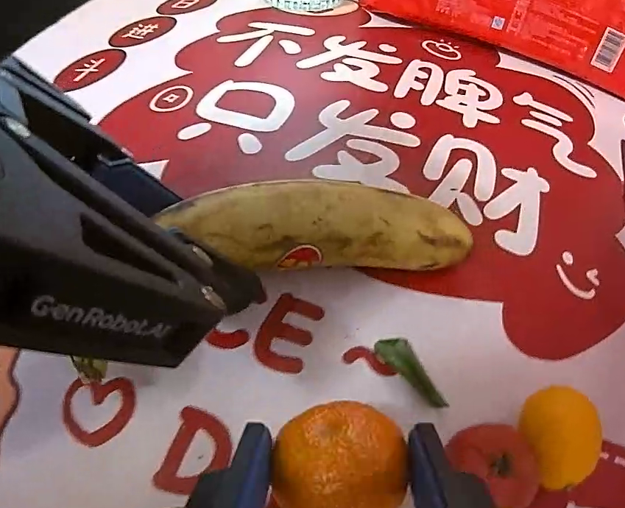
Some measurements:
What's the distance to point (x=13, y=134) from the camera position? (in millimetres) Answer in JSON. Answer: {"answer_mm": 73}
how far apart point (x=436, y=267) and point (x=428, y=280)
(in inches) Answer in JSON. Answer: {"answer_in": 0.3}
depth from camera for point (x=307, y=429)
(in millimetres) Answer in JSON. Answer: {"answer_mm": 110}
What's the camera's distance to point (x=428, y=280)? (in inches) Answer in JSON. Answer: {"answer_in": 7.4}
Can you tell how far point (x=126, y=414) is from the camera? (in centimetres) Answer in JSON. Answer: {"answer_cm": 14.5}
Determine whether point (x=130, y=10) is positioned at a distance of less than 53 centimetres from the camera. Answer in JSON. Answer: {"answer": true}
